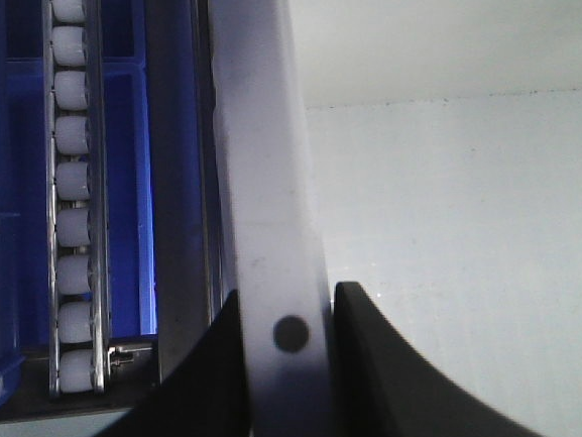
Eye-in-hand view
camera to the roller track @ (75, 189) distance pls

37.1 cm.

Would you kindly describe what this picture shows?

A black gripper is at the bottom of the view, with a long pale grey strip reaching up from it, a rail of small rollers and blue surfaces on the left, and a plain whitish surface on the right.

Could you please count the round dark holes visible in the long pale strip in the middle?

There is one round dark hole, near the bottom of the strip.

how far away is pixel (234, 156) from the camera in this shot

9.4 cm.

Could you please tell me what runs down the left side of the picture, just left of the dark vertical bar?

It is a metal rail holding a column of pale grey rollers.

